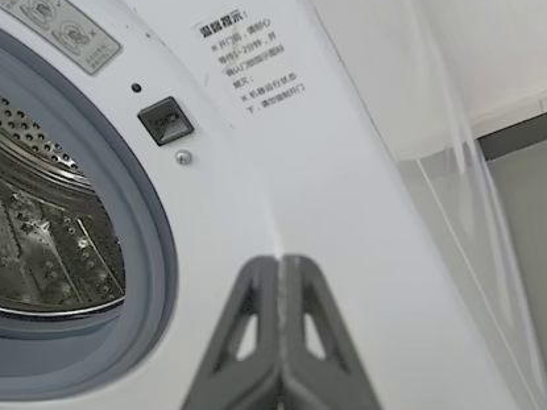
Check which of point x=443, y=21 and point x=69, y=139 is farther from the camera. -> point x=443, y=21
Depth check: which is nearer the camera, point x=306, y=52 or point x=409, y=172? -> point x=306, y=52
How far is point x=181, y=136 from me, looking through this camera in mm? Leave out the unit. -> 338
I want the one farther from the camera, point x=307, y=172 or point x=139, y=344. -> point x=139, y=344
